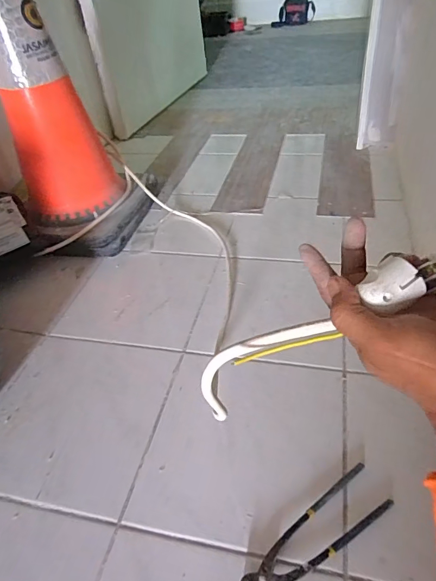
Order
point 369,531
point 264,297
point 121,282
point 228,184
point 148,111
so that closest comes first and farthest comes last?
point 369,531
point 264,297
point 121,282
point 228,184
point 148,111

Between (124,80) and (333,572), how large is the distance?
2348 millimetres

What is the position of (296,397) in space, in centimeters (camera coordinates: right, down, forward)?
(13.3, 17.8, 68.8)

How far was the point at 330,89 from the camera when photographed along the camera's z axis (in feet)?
6.371

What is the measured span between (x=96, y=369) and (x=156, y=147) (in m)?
1.133

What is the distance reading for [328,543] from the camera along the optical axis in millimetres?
526

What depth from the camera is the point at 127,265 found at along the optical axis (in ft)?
3.330

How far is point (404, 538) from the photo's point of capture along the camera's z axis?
524mm

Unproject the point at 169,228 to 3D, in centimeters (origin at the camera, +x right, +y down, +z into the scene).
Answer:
(-13.8, -18.2, 112.7)

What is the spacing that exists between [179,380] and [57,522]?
0.272 m

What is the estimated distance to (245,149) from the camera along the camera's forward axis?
147.3cm

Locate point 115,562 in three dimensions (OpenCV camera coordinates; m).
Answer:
(-0.132, 0.351, 0.548)

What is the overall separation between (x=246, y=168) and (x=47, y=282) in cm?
75.0

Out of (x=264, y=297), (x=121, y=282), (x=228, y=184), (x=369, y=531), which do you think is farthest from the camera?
(x=228, y=184)

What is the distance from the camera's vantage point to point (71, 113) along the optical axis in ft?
3.168

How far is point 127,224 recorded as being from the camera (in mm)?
1096

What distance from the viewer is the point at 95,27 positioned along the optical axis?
1.464 m

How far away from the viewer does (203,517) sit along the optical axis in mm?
574

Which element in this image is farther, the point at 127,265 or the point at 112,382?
the point at 127,265

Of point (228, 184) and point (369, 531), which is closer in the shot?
point (369, 531)

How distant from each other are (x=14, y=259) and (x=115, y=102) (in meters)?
0.943

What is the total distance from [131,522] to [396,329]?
1.652ft

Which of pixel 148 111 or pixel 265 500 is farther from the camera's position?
pixel 148 111
